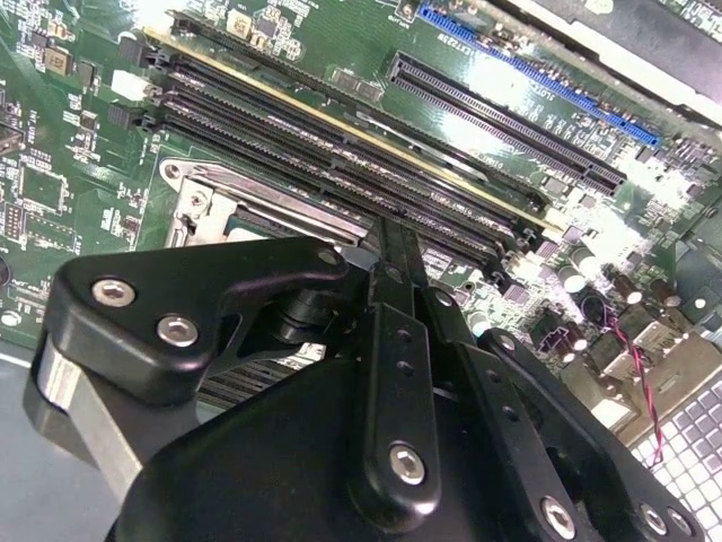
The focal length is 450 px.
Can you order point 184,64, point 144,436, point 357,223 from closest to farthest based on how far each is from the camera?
1. point 144,436
2. point 184,64
3. point 357,223

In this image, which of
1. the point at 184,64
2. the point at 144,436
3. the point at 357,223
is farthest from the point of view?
the point at 357,223

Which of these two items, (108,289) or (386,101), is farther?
(386,101)

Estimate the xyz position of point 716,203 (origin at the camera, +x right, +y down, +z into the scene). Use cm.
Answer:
(13.6, -2.5, 16.8)

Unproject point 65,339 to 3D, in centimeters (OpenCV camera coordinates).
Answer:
(-4.4, 1.1, 6.7)

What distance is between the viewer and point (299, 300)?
0.105 metres

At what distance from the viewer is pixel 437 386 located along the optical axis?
0.330ft

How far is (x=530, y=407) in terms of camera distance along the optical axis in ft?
0.339

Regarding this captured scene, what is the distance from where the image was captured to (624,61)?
3.23 inches

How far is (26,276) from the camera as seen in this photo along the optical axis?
19.5 cm

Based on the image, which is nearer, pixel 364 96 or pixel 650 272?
pixel 364 96

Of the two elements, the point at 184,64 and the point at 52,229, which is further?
the point at 52,229

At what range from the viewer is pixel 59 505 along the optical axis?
179mm

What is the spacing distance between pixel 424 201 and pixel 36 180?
0.495 feet

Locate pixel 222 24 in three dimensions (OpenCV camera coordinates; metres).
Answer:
(-0.044, -0.079, 0.143)

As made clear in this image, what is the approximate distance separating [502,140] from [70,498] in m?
0.219

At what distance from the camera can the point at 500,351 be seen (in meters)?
0.112

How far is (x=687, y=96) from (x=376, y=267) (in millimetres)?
76

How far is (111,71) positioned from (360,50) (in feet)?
0.282

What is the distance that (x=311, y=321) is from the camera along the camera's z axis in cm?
10.8

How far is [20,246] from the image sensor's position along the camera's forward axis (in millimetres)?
188

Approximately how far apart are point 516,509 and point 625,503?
1.12 inches

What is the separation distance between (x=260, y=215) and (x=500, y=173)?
0.302ft
